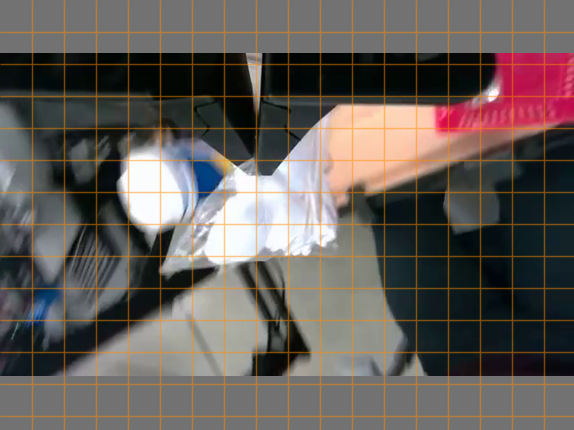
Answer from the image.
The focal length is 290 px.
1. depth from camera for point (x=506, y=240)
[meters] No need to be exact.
0.53 m or so.
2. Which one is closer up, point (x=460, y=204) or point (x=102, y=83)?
The closer one is point (x=102, y=83).
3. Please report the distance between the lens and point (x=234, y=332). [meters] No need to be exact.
The depth is 2.18 m.
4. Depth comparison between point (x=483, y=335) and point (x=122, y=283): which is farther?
Point (x=122, y=283) is farther.
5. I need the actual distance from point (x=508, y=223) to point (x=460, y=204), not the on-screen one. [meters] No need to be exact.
My estimate is 0.65 m.
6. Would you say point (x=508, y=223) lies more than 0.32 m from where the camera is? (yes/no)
yes
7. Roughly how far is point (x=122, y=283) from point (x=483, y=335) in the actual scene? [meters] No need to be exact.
0.95 m
